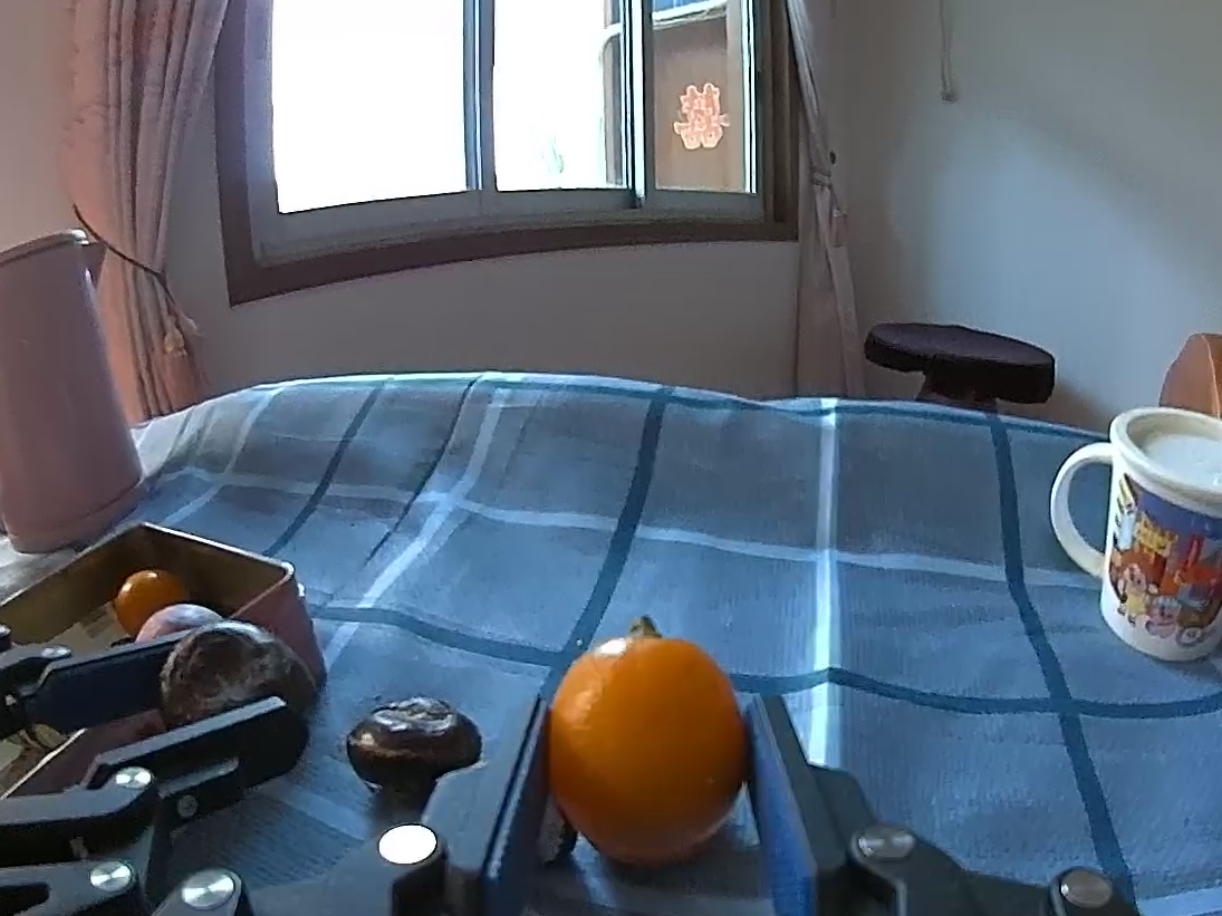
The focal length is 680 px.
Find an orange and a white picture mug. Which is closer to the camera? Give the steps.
Orange: pixel (646, 721), depth ≈ 10.6 cm
White picture mug: pixel (1198, 489), depth ≈ 20.8 cm
Depths: 10.6 < 20.8
Closer: orange
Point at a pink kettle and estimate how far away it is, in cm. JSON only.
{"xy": [57, 464], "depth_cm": 36.5}
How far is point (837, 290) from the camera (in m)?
2.249
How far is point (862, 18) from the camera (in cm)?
192.8
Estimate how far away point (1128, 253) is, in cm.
168.2
